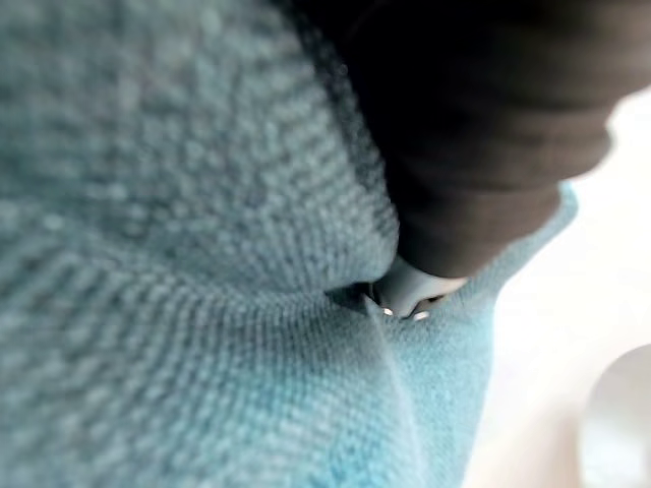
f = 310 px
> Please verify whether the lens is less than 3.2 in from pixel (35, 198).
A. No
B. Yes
B
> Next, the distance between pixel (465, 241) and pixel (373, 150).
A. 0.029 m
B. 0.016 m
A
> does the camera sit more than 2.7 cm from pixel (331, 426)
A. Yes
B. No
A
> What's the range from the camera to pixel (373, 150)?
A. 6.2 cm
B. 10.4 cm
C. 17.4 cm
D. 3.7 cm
A
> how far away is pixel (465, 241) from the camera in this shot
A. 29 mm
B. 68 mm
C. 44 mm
B
